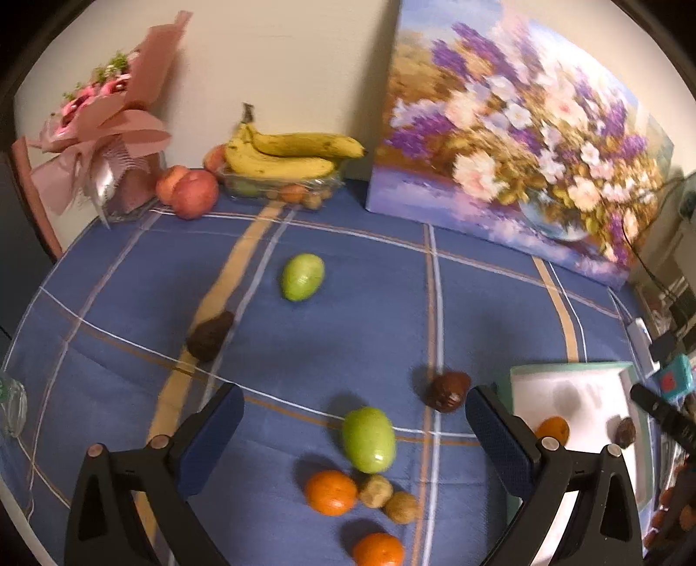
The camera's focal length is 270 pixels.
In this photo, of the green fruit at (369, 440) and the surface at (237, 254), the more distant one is the surface at (237, 254).
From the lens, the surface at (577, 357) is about 253 millimetres away.
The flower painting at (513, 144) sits 269 millimetres from the camera.
